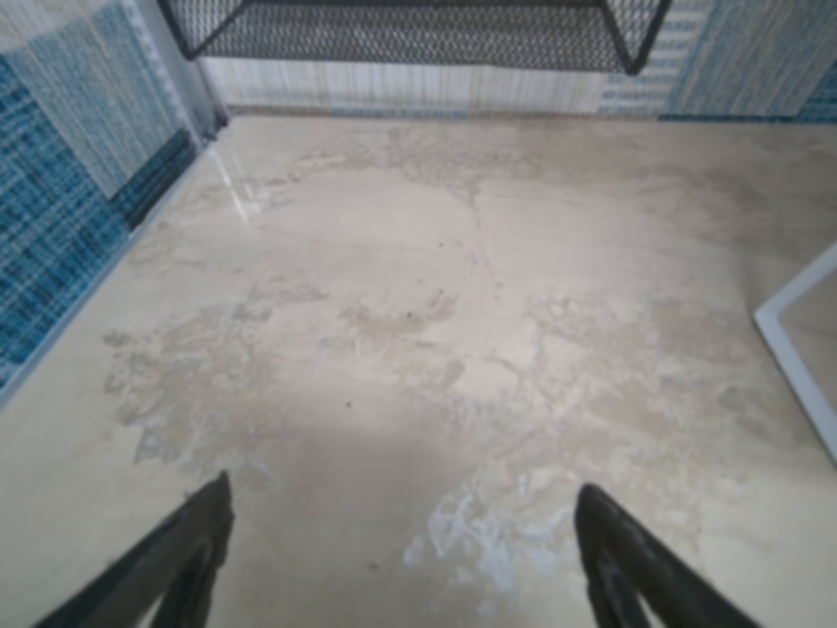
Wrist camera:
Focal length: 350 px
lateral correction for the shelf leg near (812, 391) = 0.206 meters to the right
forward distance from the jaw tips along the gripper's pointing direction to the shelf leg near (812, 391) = 0.074 meters
